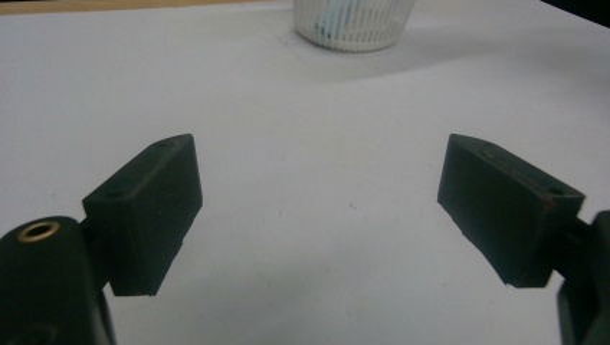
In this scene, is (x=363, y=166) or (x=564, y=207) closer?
(x=564, y=207)

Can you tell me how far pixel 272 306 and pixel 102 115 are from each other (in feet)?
0.574

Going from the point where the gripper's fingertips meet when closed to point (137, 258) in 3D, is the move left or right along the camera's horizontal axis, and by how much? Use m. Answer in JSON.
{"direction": "left", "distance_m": 0.042}

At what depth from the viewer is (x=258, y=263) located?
15.2 cm

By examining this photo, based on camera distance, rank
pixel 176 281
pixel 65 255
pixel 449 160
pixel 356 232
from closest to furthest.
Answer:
1. pixel 65 255
2. pixel 449 160
3. pixel 176 281
4. pixel 356 232

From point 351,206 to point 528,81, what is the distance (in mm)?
286

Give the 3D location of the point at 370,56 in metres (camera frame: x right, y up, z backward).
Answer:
(0.068, 0.122, -0.327)

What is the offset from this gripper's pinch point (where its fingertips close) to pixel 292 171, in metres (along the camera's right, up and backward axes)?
(-0.013, -0.004, -0.090)

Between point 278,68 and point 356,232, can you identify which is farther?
point 278,68

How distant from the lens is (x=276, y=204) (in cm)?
17.8

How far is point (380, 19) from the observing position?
303mm

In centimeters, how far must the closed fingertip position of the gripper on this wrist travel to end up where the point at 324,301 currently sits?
7.3

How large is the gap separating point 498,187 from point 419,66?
279mm

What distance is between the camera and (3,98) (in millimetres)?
212

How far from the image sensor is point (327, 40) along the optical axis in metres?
0.314

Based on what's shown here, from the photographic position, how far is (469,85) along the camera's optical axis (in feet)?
1.016

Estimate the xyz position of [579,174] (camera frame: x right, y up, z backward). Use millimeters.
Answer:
(205, -1, -231)

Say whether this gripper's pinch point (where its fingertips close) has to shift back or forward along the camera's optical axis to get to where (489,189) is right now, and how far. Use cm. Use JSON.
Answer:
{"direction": "back", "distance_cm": 2.5}

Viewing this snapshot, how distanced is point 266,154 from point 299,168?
2.4 cm

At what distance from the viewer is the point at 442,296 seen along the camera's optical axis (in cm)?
15.2

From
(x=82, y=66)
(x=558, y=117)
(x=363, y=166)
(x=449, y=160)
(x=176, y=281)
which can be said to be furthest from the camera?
(x=558, y=117)

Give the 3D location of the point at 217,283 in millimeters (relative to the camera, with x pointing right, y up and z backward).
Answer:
(-40, -51, -143)

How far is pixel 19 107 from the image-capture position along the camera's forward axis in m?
0.208

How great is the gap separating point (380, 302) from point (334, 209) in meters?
0.056

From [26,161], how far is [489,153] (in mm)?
230

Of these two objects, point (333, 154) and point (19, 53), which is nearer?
point (333, 154)

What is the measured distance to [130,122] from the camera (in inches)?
8.29
